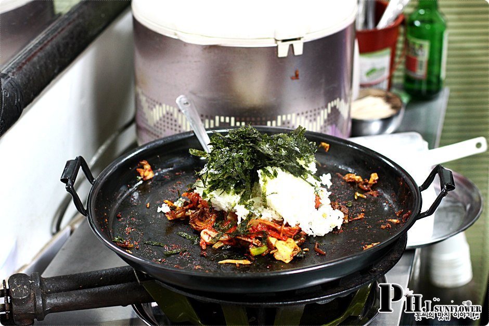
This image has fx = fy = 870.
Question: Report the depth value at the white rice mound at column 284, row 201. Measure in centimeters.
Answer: 91

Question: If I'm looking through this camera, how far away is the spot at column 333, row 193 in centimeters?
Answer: 102

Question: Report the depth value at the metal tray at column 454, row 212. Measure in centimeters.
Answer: 121

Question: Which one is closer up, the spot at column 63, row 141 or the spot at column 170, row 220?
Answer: spot at column 170, row 220

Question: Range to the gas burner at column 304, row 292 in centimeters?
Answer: 87

